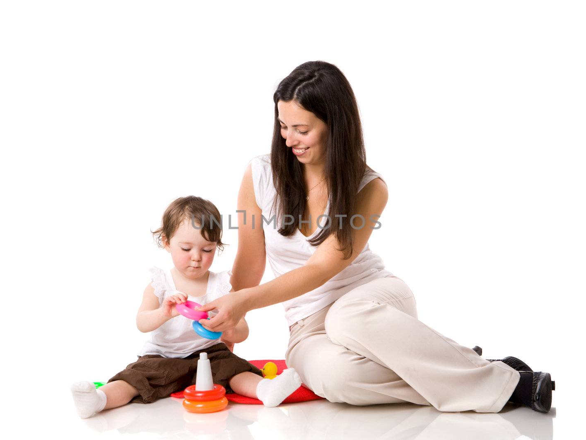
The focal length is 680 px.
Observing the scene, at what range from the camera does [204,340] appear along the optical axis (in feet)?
8.66

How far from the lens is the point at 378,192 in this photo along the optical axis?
8.57 feet

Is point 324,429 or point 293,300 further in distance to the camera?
point 293,300

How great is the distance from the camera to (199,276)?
266cm

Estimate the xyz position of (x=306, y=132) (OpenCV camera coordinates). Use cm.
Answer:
(5, -32, 249)

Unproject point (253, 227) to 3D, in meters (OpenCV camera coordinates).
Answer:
(-0.16, 0.03, 2.76)

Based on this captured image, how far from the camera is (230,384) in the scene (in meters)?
2.59

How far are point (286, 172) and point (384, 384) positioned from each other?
0.89m

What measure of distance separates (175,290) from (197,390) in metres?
0.40

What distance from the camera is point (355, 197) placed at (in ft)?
8.48

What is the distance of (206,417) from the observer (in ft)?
7.57

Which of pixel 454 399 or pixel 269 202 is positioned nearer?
pixel 454 399

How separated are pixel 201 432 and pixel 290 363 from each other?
543mm

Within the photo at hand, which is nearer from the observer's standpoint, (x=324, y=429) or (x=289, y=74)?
(x=324, y=429)

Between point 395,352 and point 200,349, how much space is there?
797 millimetres

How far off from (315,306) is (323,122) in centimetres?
71

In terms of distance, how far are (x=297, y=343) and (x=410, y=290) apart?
1.61 feet

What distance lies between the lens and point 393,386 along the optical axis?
2340 millimetres

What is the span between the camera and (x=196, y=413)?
2.36m

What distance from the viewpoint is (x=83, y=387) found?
2.27m

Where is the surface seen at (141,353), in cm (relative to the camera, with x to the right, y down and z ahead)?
(-59, 52, 262)
